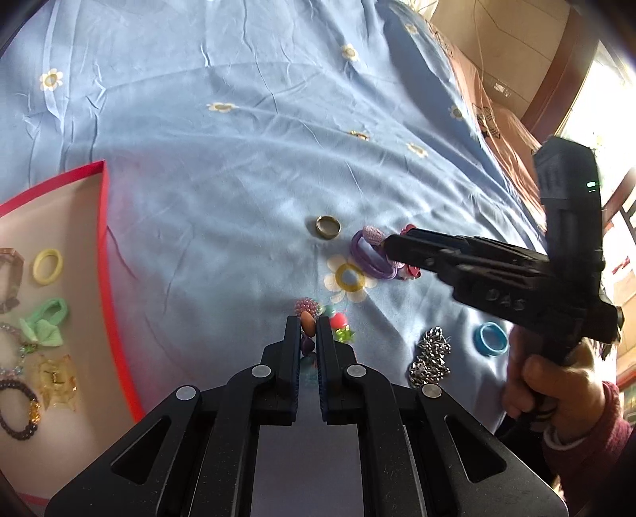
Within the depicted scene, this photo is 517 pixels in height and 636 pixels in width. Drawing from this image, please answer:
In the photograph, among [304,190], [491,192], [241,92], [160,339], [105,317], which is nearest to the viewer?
[105,317]

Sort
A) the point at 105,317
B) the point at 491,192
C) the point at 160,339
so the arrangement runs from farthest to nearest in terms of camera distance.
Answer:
1. the point at 491,192
2. the point at 160,339
3. the point at 105,317

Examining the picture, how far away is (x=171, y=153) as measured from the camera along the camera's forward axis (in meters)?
0.221

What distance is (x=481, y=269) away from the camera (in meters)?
0.102

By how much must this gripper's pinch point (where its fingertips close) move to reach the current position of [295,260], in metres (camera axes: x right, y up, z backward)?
(-0.008, 0.036, -0.060)

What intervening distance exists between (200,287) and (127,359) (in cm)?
7.4

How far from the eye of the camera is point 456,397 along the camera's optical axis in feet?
0.458

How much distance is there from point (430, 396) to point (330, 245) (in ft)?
0.521

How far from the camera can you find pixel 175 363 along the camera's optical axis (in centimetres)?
12.5

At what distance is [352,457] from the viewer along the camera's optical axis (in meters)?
0.110

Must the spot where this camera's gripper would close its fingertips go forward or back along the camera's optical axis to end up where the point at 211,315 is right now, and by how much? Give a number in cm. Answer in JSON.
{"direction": "forward", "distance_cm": 1.9}

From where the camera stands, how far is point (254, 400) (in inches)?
2.59

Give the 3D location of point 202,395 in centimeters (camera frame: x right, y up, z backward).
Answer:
(-3.4, -4.4, -6.8)

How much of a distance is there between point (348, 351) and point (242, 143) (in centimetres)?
23.7

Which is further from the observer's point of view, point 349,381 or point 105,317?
point 105,317

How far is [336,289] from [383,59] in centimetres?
62.3

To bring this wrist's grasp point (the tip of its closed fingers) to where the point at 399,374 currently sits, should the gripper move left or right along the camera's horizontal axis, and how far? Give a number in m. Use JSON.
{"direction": "right", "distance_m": 0.064}

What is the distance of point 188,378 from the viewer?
0.401 feet

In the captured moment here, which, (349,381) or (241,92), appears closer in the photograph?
(349,381)

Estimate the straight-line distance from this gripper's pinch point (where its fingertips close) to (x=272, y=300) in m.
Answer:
0.043

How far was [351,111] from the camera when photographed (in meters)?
0.393

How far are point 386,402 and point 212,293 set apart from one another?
0.133 metres

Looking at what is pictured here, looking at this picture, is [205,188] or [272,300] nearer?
[272,300]

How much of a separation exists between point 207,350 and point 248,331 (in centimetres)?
2.9

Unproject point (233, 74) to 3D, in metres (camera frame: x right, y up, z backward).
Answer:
(-0.123, 0.319, -0.314)

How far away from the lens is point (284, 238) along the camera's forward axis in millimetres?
200

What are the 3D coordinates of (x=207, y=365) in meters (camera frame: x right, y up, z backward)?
(-0.060, -0.062, -0.130)
